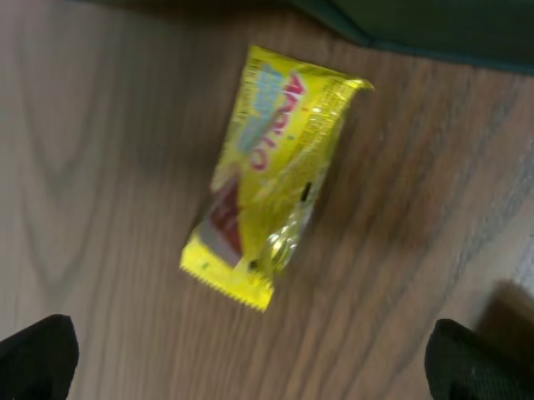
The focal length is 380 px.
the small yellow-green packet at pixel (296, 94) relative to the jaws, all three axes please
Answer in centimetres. right: 1.9 cm; up: 4.5 cm; forward: 7.7 cm
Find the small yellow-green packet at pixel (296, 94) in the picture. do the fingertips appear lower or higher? lower
